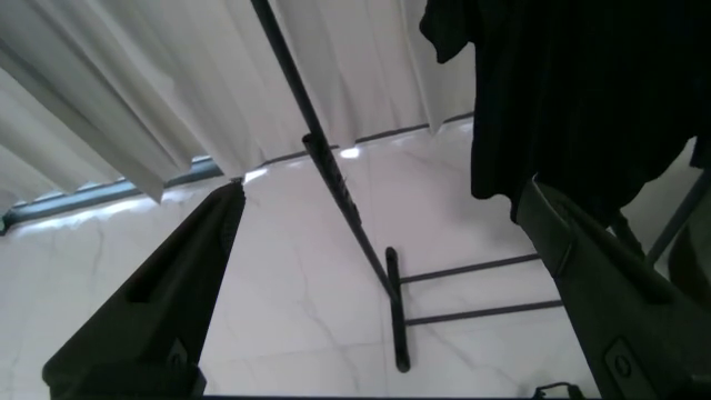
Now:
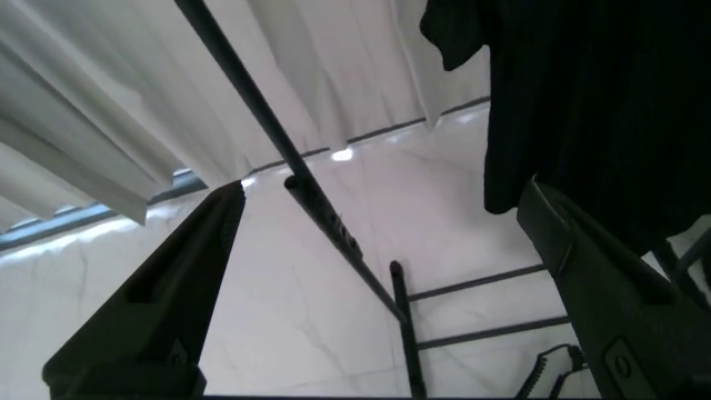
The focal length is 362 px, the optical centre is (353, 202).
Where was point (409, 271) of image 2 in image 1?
[403, 257]
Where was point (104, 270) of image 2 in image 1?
[120, 244]
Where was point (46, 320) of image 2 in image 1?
[61, 286]
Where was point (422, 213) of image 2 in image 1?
[419, 208]
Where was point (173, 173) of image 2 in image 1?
[192, 160]
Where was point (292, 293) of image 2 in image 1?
[294, 272]
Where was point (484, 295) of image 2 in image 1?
[471, 281]
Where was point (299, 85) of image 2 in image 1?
[316, 84]
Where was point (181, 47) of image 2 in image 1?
[215, 42]
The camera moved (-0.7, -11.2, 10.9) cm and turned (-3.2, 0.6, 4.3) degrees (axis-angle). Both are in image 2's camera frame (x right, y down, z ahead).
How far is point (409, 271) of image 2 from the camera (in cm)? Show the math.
Match in image 1: (403, 257)
Lens distortion: small
Corrected for the turn = (403, 257) rotated by (3.2, -0.6, -4.3) degrees = (402, 233)
Disparity in y = 233 - 271 = -38 px
Pixels from centre = 233 - 202 = 31 px
Depth = (focal length × move down - pixels from centre × move ahead) / disparity = (362 × (-11.2) - 31 × 10.9) / (-38) = (-4054.4 - 337.9) / (-38) = -4392.3 / (-38) = 115.6 cm
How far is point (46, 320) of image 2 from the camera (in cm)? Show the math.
Match in image 1: (61, 286)
Lens distortion: small
Corrected for the turn = (61, 286) rotated by (3.2, -0.6, -4.3) degrees = (65, 287)
Disparity in y = 287 - 320 = -33 px
Pixels from centre = 287 - 202 = 85 px
Depth = (focal length × move down - pixels from centre × move ahead) / disparity = (362 × (-11.2) - 85 × 10.9) / (-33) = (-4054.4 - 926.5) / (-33) = -4980.9 / (-33) = 150.9 cm
